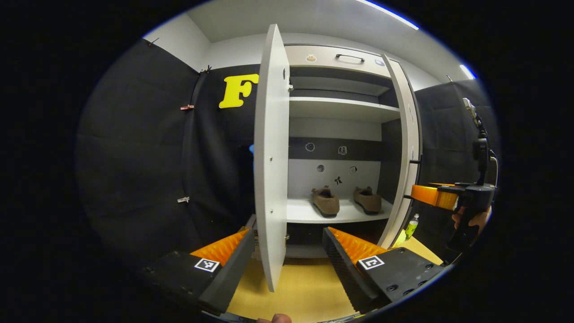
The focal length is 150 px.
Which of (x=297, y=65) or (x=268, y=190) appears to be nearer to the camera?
(x=268, y=190)

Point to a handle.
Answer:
[350, 57]

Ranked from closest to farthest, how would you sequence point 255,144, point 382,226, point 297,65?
1. point 255,144
2. point 297,65
3. point 382,226

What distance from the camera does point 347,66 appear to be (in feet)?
1.213

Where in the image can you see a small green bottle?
(411, 225)

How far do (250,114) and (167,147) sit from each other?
596 millimetres

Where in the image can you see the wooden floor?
(305, 287)

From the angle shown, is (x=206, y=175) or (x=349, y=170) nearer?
(x=349, y=170)

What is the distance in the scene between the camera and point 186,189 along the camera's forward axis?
772 millimetres

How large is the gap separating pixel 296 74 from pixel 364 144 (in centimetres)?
50.8

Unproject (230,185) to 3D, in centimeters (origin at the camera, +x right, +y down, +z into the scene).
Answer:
(-37.8, 17.2, 90.7)

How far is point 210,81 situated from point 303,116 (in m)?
0.844

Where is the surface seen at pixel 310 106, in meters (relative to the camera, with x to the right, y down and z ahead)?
(0.090, -0.239, 0.482)

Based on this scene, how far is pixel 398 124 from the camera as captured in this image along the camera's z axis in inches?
18.16

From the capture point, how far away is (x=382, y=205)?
492 millimetres

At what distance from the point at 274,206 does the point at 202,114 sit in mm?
929

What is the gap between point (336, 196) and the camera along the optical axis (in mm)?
500

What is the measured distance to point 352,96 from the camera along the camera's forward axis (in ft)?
2.041

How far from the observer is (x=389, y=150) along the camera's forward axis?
561 mm

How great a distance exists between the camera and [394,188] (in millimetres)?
488
